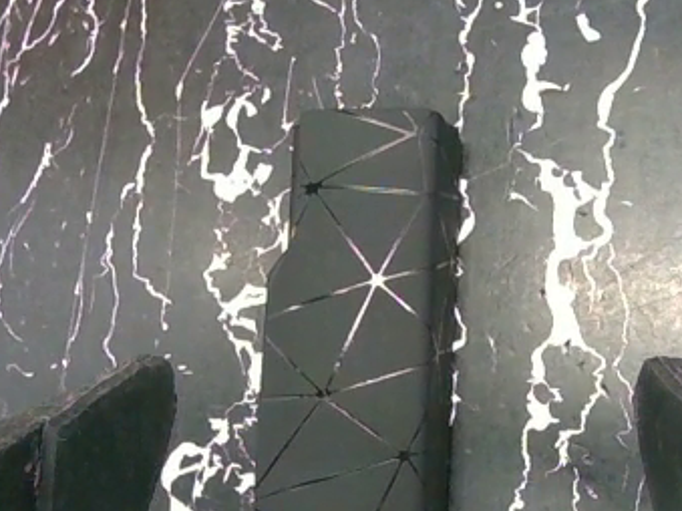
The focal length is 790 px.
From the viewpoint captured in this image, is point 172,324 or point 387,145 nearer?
point 387,145

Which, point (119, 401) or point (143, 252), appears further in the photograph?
point (143, 252)

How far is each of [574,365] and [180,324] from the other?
0.150 m

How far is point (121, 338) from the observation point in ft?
1.053

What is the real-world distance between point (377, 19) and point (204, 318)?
0.130 meters

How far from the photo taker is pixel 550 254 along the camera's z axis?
0.848ft

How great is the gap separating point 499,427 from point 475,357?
0.081 feet

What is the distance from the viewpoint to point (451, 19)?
11.27 inches

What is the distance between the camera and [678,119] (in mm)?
248

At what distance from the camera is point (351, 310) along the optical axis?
0.798 feet

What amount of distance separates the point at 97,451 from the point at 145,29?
259 millimetres

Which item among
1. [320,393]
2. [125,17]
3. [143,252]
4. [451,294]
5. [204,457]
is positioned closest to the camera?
[320,393]

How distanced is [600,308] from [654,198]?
40mm

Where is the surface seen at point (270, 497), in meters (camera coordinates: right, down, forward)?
(-0.021, 0.074, 0.242)

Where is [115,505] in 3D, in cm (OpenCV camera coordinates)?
(-3.3, 3.7, 12.2)

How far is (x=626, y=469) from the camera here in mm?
238

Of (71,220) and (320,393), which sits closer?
(320,393)

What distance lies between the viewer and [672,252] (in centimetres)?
24.3

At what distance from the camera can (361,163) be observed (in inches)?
9.84

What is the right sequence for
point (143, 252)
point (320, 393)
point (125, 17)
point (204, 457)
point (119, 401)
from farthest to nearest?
point (125, 17) → point (143, 252) → point (204, 457) → point (320, 393) → point (119, 401)

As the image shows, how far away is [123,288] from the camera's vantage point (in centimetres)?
32.4

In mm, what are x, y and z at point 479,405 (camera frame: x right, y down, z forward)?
(46, 50, 260)
